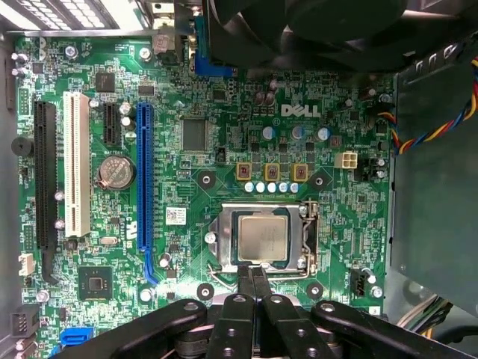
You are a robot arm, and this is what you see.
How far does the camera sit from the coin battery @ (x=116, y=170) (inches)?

Approximately 7.3 in.

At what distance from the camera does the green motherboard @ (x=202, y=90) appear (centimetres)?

Close to 19.1 cm.

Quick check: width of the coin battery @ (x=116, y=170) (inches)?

The coin battery @ (x=116, y=170): about 0.9 in.

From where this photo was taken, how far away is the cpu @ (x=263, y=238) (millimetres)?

Looks like 193 mm.

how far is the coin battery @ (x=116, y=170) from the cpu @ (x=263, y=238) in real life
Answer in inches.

Around 4.0 in, point to point.

